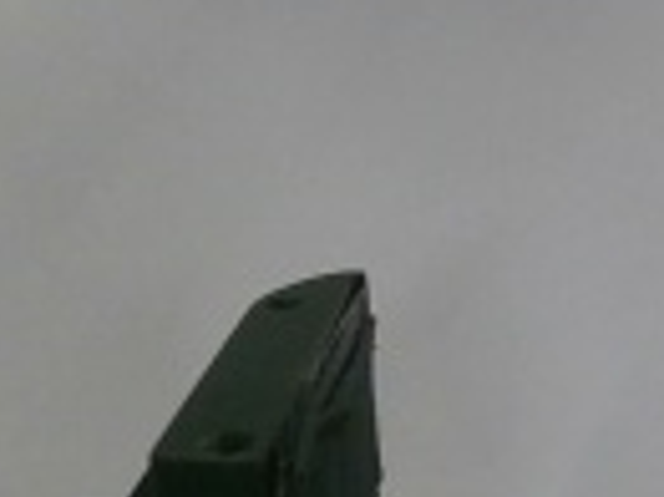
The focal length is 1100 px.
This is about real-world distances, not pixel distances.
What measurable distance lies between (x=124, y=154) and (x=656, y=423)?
10.6 cm

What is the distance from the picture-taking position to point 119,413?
18.9 cm

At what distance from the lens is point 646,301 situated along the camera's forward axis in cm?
19.3

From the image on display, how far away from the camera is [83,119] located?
0.214 metres

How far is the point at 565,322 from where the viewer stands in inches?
7.56

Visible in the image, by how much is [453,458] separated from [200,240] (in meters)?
0.059

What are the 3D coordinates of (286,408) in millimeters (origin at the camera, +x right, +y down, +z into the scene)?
(-3, 12, 85)

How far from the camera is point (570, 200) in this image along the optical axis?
0.663ft

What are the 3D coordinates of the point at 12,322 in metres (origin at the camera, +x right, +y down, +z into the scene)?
(-0.052, 0.013, 0.197)

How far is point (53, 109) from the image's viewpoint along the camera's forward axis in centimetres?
21.5

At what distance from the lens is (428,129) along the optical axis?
210 mm

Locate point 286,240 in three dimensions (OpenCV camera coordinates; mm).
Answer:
(-7, -1, 201)

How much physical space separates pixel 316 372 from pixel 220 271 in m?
0.109

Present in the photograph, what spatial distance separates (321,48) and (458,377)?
2.77 inches

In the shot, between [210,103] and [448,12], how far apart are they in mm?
49

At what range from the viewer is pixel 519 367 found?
0.619ft

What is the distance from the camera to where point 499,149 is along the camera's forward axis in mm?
207
